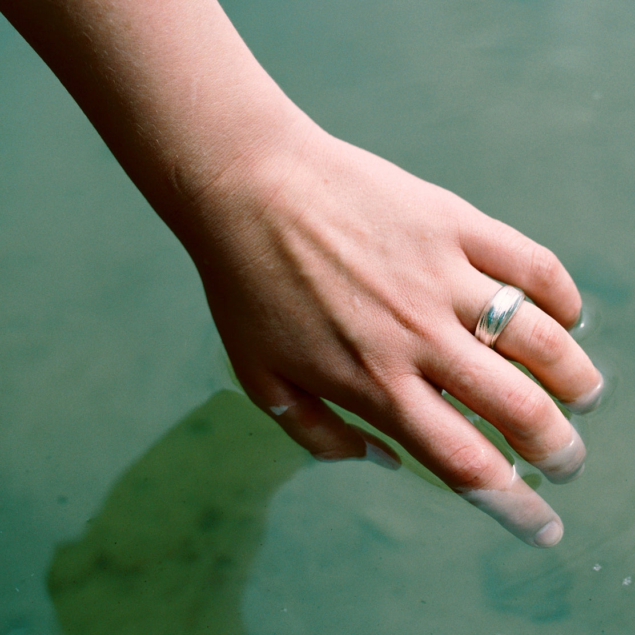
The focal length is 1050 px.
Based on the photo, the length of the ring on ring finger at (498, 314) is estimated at 0.019 meters.
